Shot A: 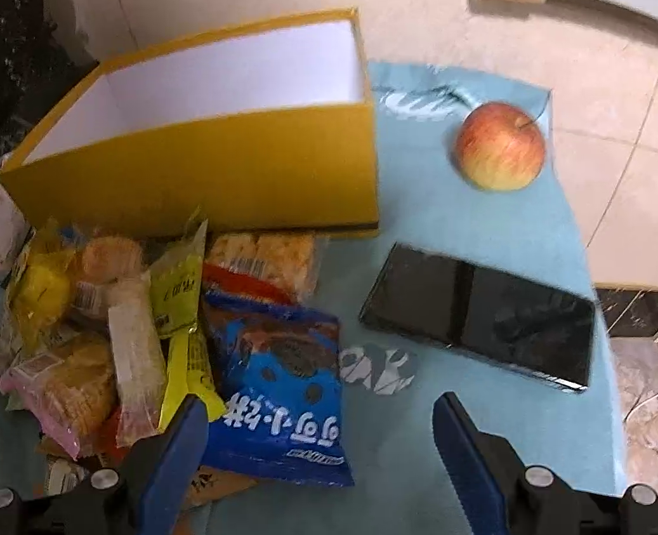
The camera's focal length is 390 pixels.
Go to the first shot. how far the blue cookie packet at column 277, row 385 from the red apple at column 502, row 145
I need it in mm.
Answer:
~242 millimetres.
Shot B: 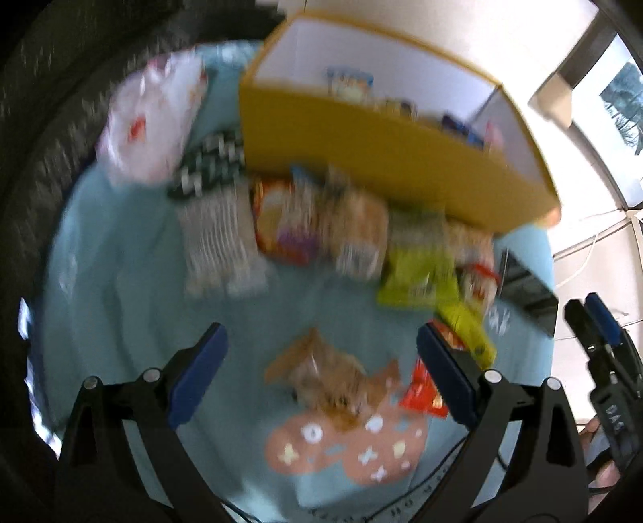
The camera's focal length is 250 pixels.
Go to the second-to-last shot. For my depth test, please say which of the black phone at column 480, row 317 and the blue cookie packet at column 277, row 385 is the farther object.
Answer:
The black phone.
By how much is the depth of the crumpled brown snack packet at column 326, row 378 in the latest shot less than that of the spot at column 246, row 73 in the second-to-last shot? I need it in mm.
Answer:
225 millimetres.
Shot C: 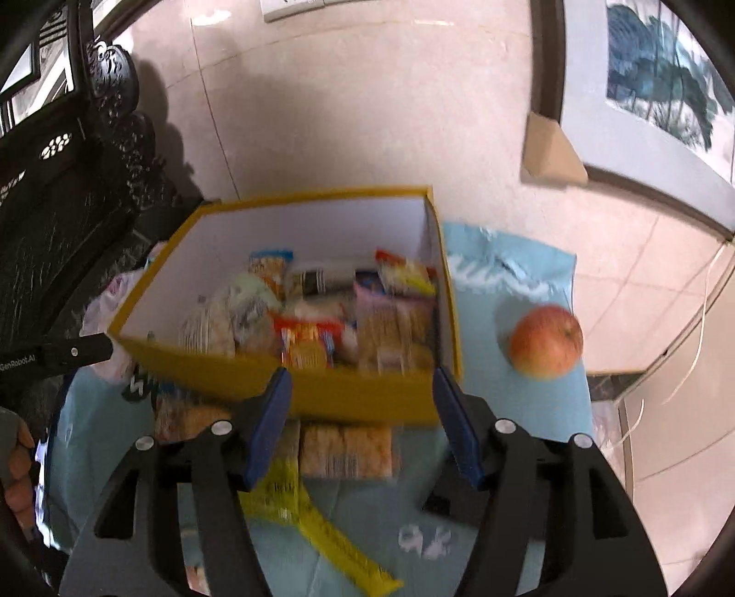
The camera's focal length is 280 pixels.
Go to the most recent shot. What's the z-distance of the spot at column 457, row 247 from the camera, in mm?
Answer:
~399 millimetres.
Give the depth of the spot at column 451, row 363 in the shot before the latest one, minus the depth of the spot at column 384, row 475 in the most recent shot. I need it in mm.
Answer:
-119 millimetres.
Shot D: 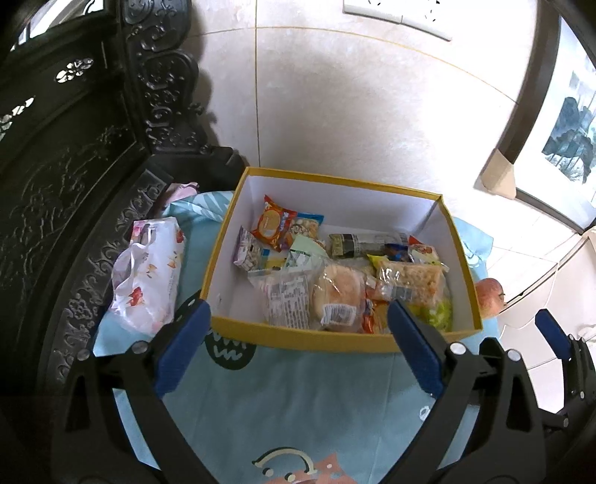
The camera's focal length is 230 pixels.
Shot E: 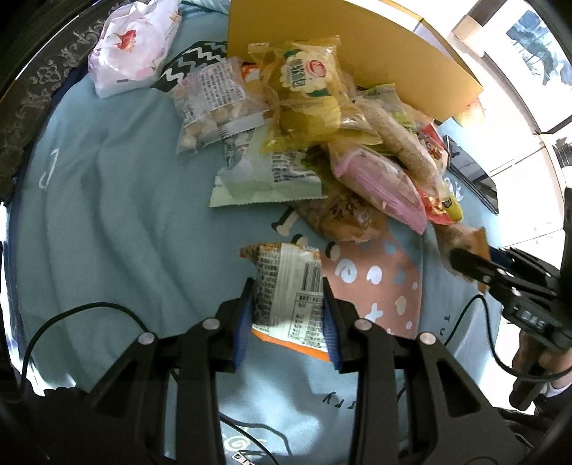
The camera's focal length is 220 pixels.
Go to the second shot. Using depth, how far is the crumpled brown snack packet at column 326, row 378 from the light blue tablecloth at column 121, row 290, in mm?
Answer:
~208 millimetres.
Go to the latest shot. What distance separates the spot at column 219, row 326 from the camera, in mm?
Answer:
~73 millimetres.
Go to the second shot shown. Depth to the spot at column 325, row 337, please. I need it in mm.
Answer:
~208 millimetres.
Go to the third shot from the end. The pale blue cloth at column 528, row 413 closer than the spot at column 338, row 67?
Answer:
Yes.
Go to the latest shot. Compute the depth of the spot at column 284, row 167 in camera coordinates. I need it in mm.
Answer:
~144 millimetres.
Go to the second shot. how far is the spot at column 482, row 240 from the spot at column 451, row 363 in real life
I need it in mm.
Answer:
~220 millimetres.
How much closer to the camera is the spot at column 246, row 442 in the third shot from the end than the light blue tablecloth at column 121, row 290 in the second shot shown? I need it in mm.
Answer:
111 millimetres.
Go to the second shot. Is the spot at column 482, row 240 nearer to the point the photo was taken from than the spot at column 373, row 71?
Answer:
Yes.
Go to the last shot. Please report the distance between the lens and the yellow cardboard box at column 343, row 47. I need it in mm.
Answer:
~160 millimetres.
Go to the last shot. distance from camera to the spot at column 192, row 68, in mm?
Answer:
~189 millimetres.
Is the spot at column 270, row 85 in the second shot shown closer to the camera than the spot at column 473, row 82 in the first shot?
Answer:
Yes.
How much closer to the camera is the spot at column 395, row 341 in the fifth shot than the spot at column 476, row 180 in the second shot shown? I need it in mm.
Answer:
109 millimetres.
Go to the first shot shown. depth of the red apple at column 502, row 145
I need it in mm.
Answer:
~276 millimetres.
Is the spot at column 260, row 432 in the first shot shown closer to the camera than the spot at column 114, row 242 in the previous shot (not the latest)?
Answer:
Yes.
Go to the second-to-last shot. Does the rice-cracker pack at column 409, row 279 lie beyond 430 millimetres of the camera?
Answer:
No.
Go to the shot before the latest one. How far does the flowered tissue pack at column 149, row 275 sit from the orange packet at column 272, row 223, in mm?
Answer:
~209 millimetres.
